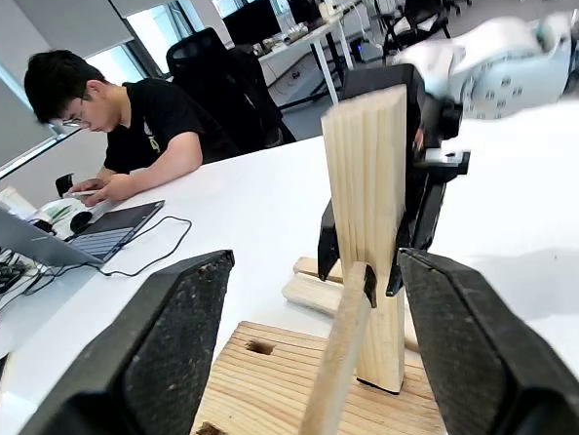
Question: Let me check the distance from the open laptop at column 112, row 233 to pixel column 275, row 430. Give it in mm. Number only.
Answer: 762

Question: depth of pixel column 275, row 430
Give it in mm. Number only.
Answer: 232

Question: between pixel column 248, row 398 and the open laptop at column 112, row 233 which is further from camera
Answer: open laptop at column 112, row 233

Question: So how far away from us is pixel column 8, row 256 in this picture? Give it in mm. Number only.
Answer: 951

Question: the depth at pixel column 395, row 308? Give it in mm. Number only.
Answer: 187

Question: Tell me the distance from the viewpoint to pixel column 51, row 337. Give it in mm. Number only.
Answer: 566

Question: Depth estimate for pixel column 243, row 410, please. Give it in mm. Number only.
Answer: 258

